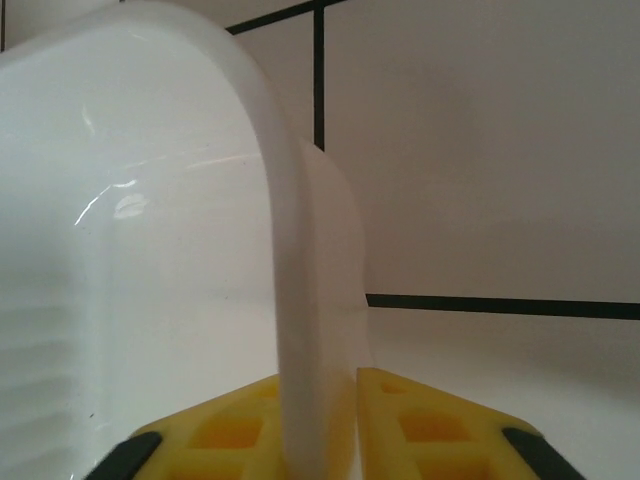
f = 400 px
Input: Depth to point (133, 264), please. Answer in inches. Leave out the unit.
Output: 6.9
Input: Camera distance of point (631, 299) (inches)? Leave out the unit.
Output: 3.7
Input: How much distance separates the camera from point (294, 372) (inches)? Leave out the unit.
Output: 2.5
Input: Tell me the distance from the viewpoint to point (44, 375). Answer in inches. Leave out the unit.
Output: 7.2
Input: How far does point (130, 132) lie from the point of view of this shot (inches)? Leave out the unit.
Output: 5.9
